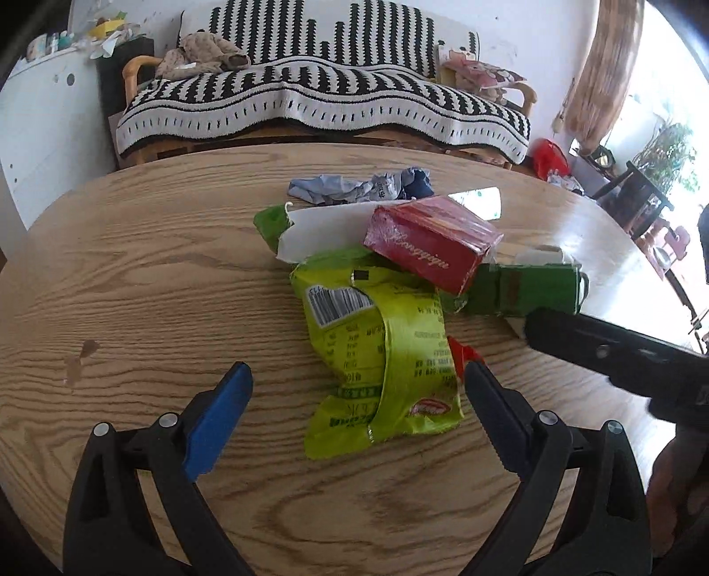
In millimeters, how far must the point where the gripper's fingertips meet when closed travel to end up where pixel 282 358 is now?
39

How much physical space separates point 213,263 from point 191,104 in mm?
815

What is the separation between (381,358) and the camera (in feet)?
0.32

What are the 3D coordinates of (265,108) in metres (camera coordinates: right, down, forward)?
(-0.279, -0.551, 0.677)

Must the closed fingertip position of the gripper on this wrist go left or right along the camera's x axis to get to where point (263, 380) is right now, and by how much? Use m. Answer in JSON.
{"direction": "left", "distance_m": 0.047}

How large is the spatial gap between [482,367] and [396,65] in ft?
4.76

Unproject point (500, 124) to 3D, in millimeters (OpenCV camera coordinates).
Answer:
(585, -657, 840)

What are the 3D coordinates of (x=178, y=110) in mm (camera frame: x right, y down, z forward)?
(-561, -560, 589)

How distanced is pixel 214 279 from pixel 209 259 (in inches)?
0.84

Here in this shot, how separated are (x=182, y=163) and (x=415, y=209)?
296 millimetres

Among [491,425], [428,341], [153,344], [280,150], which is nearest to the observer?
[491,425]

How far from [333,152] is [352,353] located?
0.28 m

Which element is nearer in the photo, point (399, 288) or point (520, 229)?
point (399, 288)

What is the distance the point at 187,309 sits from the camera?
0.478 ft

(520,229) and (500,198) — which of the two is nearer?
(520,229)

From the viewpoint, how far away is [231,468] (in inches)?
3.77

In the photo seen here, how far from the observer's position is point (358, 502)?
0.10 m

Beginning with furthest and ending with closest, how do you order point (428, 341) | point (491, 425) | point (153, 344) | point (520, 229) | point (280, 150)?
point (280, 150) > point (520, 229) > point (153, 344) > point (428, 341) > point (491, 425)

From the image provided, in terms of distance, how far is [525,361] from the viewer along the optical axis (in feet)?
0.51

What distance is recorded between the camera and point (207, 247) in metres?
0.18

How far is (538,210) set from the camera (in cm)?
31.0

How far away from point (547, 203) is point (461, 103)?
0.71 meters

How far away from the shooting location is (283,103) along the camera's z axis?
677 millimetres

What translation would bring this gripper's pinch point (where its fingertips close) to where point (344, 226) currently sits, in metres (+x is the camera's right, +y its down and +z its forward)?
(-0.005, -0.068, 0.016)

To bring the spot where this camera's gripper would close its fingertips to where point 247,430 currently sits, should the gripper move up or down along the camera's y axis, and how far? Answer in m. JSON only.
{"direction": "down", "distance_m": 0.034}

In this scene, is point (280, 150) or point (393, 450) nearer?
point (393, 450)

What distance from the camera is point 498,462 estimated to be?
0.11 metres
